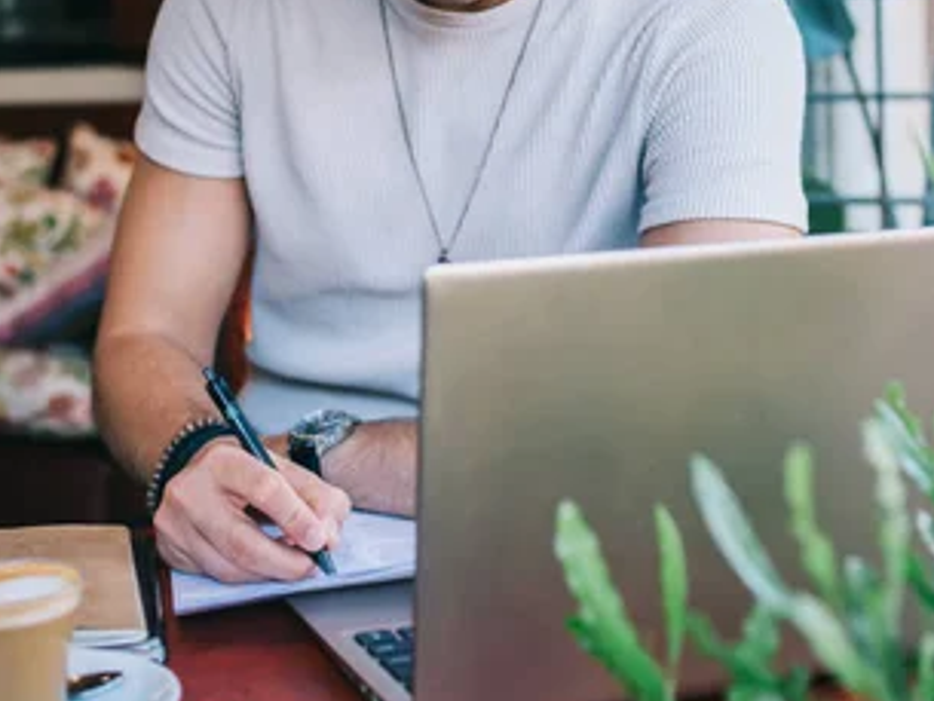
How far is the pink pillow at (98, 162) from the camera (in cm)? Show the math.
Endpoints: (66, 143), (132, 172)
True span ≈ 17.3 cm
Span in pixels = √((132 − 66)² + (172 − 143)²) = 72 px
Focal length ≈ 1760 px
Depth = focal length × true span ÷ span in pixels = 1760 × 17.3 ÷ 72 = 422.9 cm
